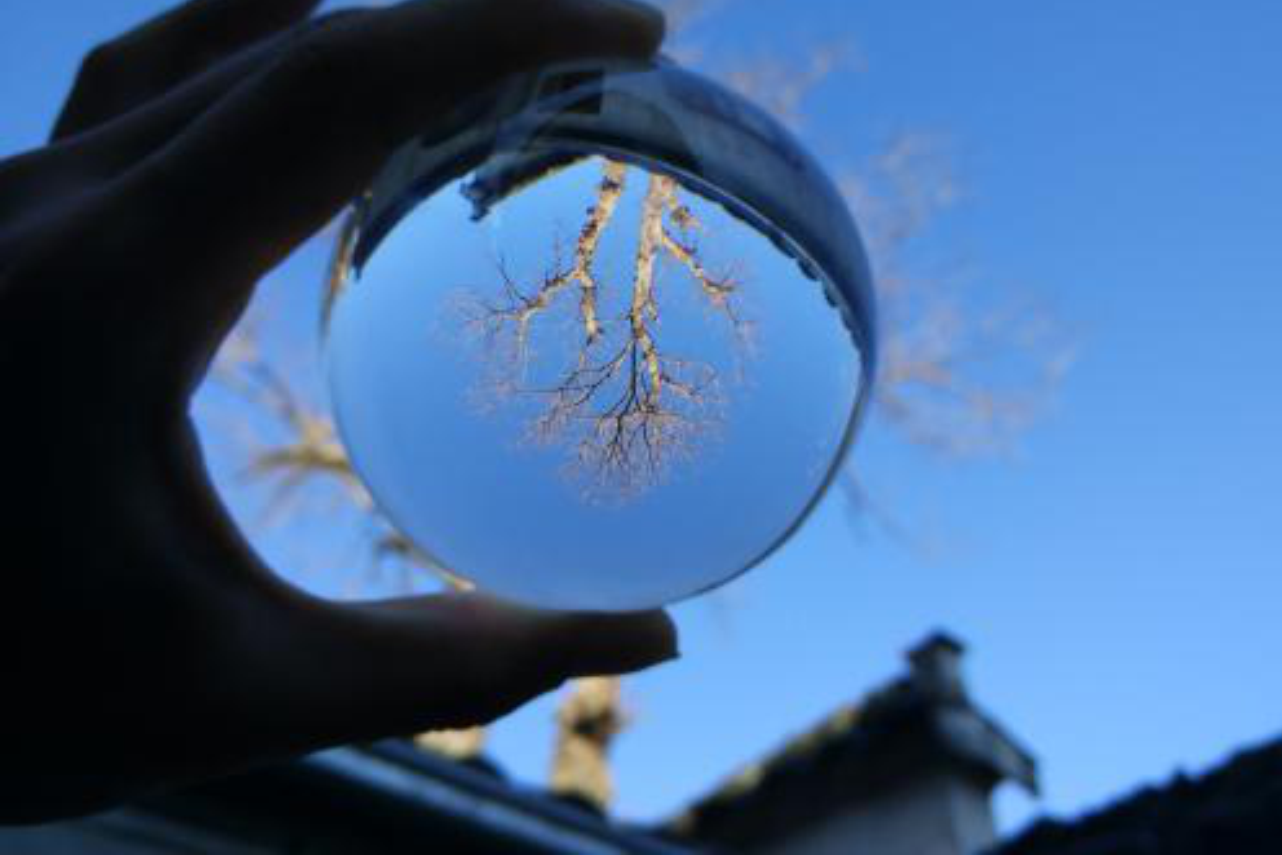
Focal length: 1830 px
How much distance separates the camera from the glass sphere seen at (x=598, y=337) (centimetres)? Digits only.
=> 25.8
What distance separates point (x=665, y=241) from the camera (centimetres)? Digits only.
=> 25.8
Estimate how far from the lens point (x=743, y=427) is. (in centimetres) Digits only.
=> 26.4
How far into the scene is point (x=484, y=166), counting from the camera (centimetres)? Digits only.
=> 25.9
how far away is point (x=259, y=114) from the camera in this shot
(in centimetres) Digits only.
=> 25.0
